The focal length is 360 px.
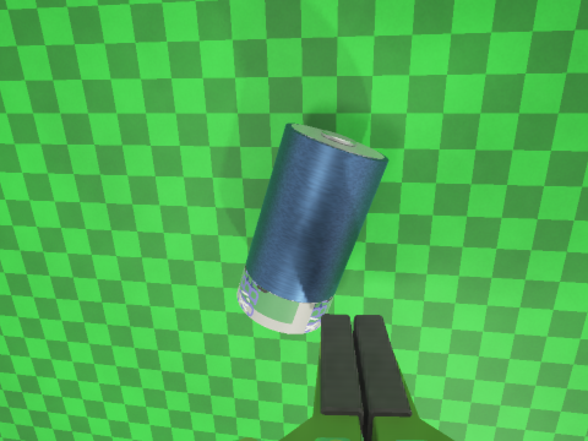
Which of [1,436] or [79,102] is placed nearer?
[79,102]

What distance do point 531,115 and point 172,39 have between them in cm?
12.2

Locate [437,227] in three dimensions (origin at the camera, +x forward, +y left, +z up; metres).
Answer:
(0.126, -0.053, -0.002)

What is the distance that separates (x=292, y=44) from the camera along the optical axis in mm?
117

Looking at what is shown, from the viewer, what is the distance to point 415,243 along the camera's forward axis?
12.9 cm

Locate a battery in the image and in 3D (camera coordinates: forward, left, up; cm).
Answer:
(308, 227), at (10.1, -0.4, -0.2)

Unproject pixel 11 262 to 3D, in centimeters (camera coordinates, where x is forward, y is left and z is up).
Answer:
(17.1, 12.7, -1.9)

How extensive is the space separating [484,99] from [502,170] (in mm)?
24

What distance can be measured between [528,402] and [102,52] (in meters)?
0.213

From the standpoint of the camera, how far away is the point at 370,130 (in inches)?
4.74

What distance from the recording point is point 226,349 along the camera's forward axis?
163 millimetres

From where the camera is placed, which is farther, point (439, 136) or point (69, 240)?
point (69, 240)

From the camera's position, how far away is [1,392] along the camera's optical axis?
0.201 metres

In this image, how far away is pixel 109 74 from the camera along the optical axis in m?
0.133

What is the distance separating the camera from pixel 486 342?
13.6cm

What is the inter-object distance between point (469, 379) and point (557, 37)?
127 mm

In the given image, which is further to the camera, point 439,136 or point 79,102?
point 79,102

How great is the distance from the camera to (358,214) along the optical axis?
103mm
